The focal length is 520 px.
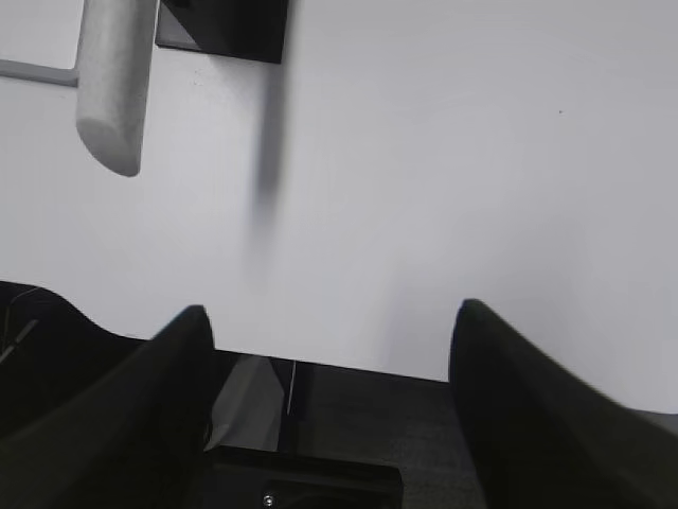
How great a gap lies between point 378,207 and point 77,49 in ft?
0.69

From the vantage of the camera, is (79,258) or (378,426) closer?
(79,258)

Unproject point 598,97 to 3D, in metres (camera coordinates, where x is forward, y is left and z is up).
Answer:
(0.330, -0.162, 0.087)

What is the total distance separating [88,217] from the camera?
0.33 m

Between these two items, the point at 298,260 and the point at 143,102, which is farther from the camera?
the point at 298,260

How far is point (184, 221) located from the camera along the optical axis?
0.33 m

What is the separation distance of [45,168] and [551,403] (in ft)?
1.11

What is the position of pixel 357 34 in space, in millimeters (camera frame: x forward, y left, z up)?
(328, -11, 126)

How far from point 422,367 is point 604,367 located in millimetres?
117

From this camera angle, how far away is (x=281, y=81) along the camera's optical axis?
1.078ft

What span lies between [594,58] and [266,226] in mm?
232

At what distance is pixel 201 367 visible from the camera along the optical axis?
108 millimetres

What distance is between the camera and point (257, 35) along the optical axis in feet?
1.06

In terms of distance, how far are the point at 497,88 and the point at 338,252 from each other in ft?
0.47

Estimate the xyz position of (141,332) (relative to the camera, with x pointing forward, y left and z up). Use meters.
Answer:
(0.334, 0.127, -0.062)

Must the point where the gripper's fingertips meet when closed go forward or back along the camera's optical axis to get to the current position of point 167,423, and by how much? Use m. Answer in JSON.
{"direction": "back", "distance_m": 0.031}

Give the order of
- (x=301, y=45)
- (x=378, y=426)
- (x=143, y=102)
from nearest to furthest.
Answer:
(x=143, y=102)
(x=301, y=45)
(x=378, y=426)

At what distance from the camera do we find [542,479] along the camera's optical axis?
7.6 cm

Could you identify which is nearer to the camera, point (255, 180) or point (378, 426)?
point (255, 180)

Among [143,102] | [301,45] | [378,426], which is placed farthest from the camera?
[378,426]

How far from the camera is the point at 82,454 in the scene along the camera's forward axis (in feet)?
0.21

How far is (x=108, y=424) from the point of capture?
0.07 metres

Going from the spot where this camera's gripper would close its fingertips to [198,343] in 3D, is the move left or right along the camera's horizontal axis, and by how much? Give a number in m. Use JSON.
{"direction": "left", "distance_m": 0.027}

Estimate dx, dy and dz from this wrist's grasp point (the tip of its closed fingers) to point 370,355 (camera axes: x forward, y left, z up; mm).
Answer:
(215, -20, -53)

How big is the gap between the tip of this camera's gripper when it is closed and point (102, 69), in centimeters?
13.0

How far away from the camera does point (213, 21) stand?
27.4 cm

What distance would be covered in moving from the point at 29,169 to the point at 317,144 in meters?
0.18
